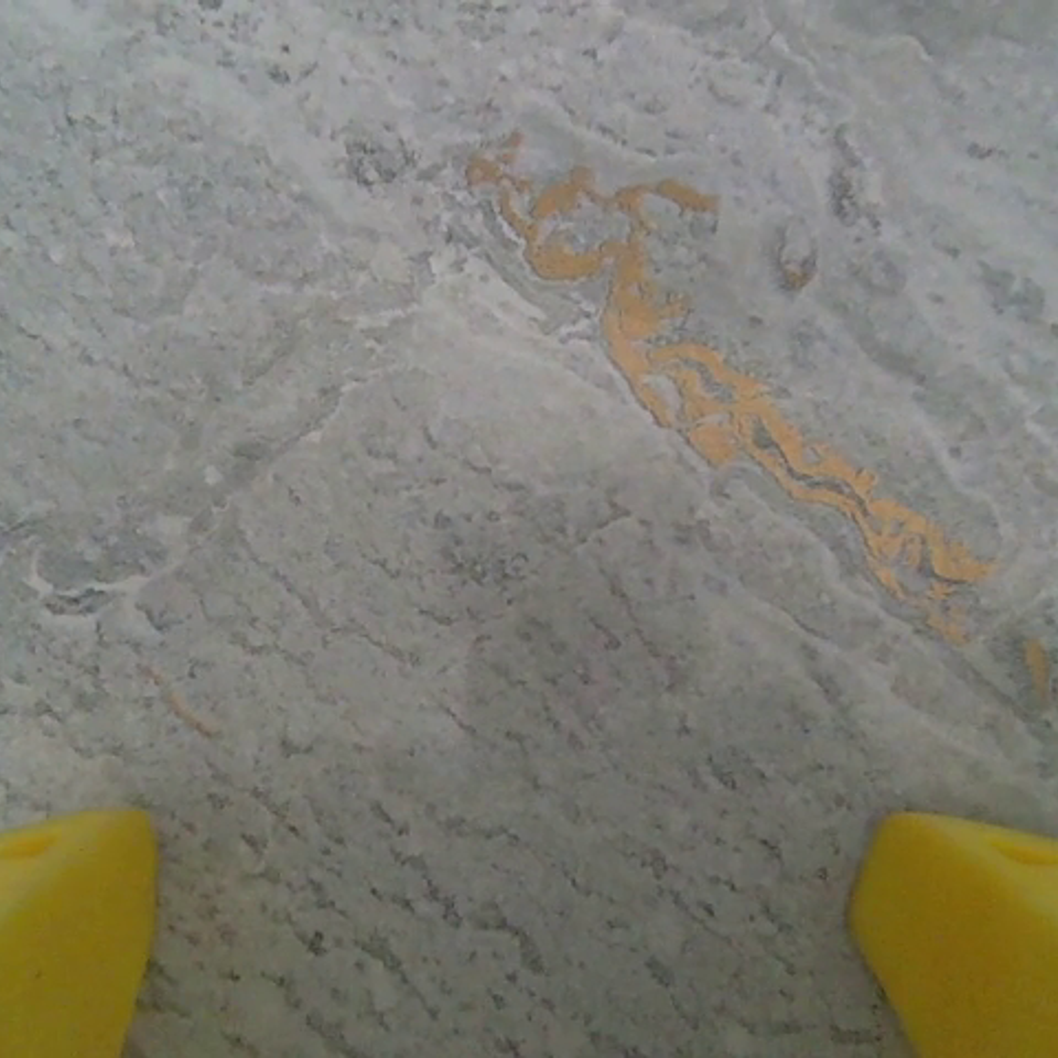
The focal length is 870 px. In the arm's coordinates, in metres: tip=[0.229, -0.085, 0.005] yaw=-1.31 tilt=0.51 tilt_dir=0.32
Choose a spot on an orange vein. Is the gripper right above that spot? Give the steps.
Orange vein: at (724, 419)
Where the gripper would land: (525, 855)
Offset right in the picture: about 0.022 m
Offset up in the picture: about 0.046 m
Picture right, in the arm's axes = (cos(yaw), sin(yaw)) = (cos(-1.31), sin(-1.31)) = (0.258, -0.966)
Picture up, in the arm's axes = (-sin(yaw), cos(yaw)) = (0.966, 0.258)
Move = offset right * picture right + offset up * picture up = 0.022 * (0.258, -0.966) + 0.046 * (0.966, 0.258) = (0.050, -0.009) m
New position = tip + move = (0.229, -0.085) + (0.050, -0.009) = (0.279, -0.094) m
Length of the move = sqrt(0.050^2 + (-0.009)^2) = 0.051 m
Lined up (within 0.02 m)? 0.051 >= 0.02, so no
